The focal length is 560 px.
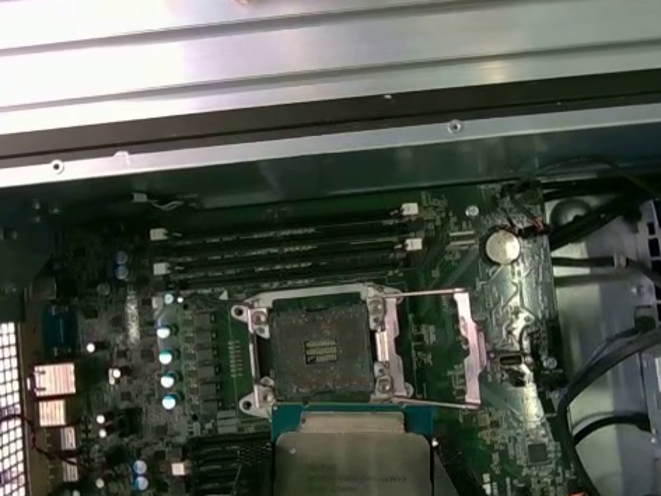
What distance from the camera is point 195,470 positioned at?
0.32 meters

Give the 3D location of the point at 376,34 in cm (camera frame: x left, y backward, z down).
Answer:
(-3.0, -36.4, -14.0)

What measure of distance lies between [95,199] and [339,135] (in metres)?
0.16

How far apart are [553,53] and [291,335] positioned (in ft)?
0.80

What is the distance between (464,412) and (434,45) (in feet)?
0.76

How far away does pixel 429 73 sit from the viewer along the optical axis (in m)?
0.36

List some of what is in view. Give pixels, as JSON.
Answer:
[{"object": "cpu cover", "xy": [475, 355]}]

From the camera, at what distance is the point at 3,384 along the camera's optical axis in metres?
0.28

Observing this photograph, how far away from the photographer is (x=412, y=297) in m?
0.33

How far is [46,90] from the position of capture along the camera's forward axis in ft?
1.18

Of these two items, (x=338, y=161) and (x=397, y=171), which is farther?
(x=397, y=171)

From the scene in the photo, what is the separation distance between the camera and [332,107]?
0.623 ft

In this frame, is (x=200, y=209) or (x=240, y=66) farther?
(x=240, y=66)

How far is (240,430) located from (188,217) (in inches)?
5.15

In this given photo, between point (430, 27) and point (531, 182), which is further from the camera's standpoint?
point (430, 27)

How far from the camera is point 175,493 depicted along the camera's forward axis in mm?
319

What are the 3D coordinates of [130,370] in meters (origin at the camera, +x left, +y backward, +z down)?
(0.120, -0.330, 0.074)

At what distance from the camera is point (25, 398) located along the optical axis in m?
0.30
